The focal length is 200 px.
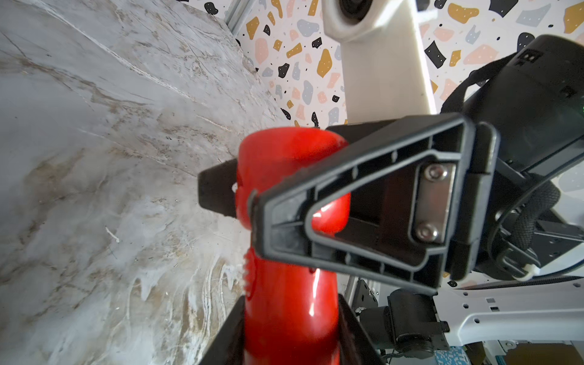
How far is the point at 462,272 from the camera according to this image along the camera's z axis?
0.089 m

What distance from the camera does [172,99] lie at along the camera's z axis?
0.331m

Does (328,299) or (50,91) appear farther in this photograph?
(50,91)

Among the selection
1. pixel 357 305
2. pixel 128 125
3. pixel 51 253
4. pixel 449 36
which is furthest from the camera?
pixel 449 36

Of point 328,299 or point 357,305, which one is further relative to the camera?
point 357,305

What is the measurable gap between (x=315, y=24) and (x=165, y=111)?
46.8 centimetres

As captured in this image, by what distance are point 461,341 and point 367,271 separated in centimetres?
33.9

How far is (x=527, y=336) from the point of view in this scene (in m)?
0.251

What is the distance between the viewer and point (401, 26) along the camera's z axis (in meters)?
0.095

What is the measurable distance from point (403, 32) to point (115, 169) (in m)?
0.286

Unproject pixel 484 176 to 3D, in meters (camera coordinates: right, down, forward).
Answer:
(0.078, -0.002, 0.084)

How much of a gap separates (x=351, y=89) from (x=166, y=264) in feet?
0.787

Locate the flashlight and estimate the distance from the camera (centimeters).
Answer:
(277, 164), 7.3 centimeters

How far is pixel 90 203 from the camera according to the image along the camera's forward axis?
197 mm

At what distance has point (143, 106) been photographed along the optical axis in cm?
28.7

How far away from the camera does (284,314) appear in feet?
0.221

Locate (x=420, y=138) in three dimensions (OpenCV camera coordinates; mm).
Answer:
(43, -14, 71)

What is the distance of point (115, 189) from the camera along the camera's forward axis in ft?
0.715
